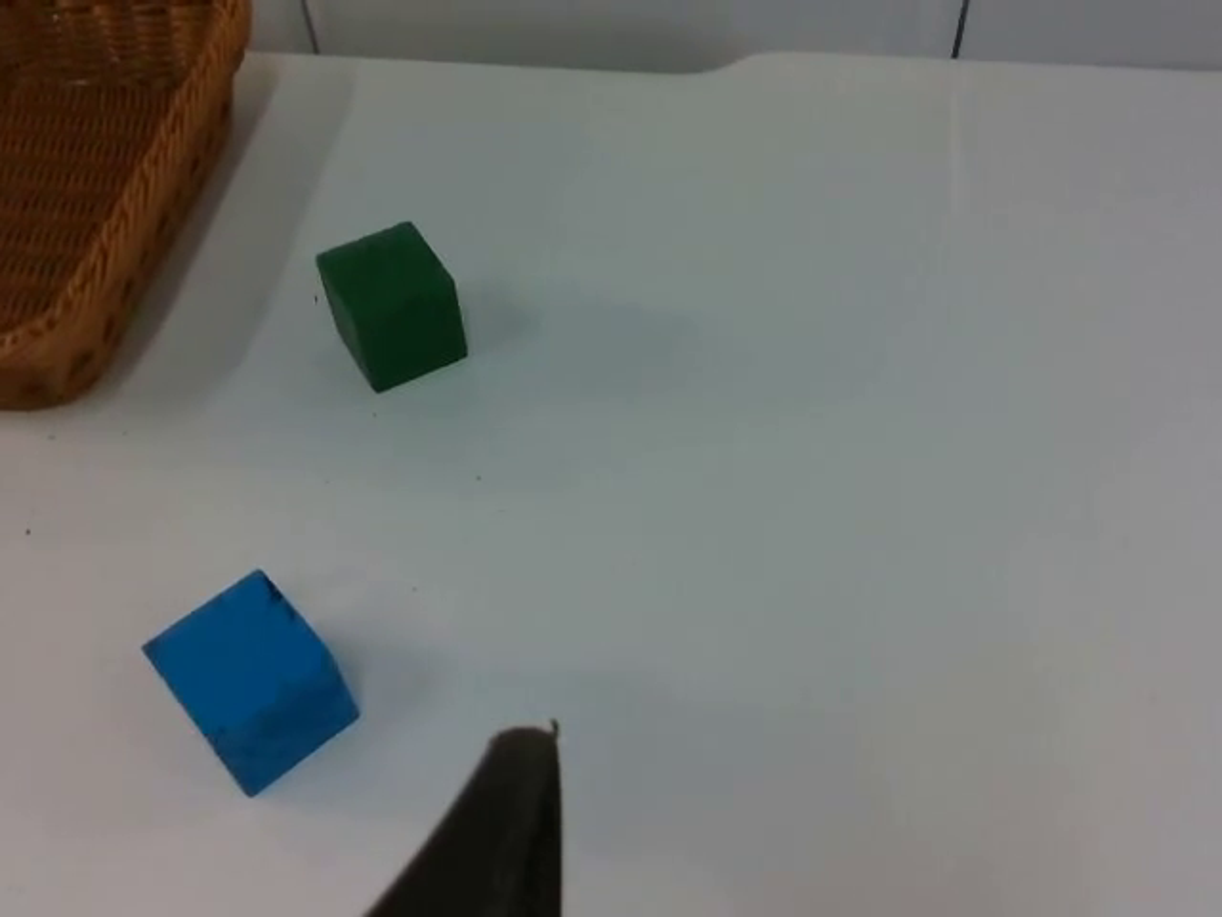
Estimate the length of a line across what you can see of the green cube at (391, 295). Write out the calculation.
Physical size ~ 6.8 cm
Edges: (369, 236), (422, 375)
Size in pixels = sqrt((422 - 369)**2 + (375 - 236)**2) = 149 px
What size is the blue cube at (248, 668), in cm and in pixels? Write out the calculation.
Physical size ~ 6.7 cm
Edges: (203, 606), (309, 753)
Size in pixels = sqrt((309 - 203)**2 + (753 - 606)**2) = 181 px
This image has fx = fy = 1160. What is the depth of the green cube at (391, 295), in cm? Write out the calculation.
Distance from the camera = focal length * physical size / size in pixels = 1160 * 6.8 / 149 = 52.9 cm
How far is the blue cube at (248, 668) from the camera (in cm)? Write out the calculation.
Distance from the camera = focal length * physical size / size in pixels = 1160 * 6.7 / 181 = 42.9 cm
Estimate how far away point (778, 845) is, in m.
0.411
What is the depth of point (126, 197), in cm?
53.7
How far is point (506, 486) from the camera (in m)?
0.512
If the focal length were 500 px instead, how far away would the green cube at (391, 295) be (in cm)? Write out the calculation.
Distance from the camera = focal length * physical size / size in pixels = 500 * 6.8 / 149 = 22.8 cm
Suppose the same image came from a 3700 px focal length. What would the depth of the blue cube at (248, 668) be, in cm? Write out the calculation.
Distance from the camera = focal length * physical size / size in pixels = 3700 * 6.7 / 181 = 137.0 cm
